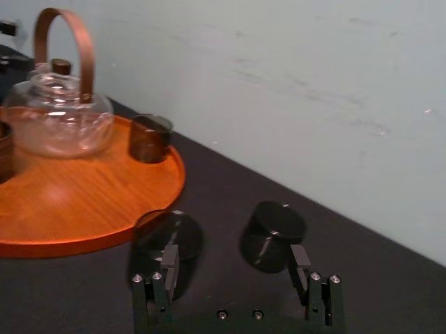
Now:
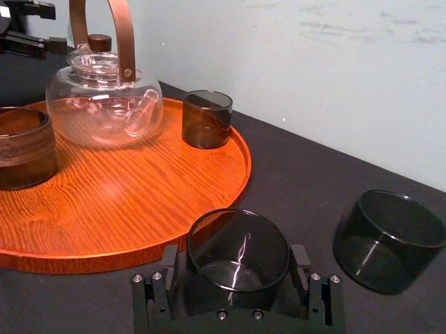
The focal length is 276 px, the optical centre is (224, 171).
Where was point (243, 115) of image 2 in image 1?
[182, 135]
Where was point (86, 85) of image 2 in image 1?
[43, 101]
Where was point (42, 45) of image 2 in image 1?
[6, 62]
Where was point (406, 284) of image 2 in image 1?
[282, 264]
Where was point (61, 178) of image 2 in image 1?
[17, 181]
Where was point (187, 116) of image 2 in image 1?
[133, 134]
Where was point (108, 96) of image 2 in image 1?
[64, 113]
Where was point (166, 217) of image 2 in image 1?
[112, 216]
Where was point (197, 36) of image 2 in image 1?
[146, 64]
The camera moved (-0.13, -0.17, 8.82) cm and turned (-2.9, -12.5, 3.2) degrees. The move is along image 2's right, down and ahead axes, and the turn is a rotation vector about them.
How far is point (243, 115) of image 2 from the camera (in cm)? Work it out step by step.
Same point in image 1: (182, 135)
Lens distortion: small
Corrected for the turn = (182, 135) rotated by (2.9, 12.5, -3.2) degrees = (240, 122)
Parallax in y = 122 - 115 = 7 px, too small to triangulate
Depth by eye ≈ 50.7 cm
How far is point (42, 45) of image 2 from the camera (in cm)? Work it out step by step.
Same point in image 1: (6, 62)
Lens distortion: small
Corrected for the turn = (6, 62) rotated by (2.9, 12.5, -3.2) degrees = (82, 71)
Parallax in x = 82 - 42 = 40 px
Pixels from centre = 82 - 224 = -142 px
Depth = (focal length · move right - pixels from centre · move ahead) / parallax = (276 · (-0.13) - (-142) · 8.82) / 40 = (-35.88 - (-1252.44)) / 40 = 1216.56 / 40 = 30.4 cm
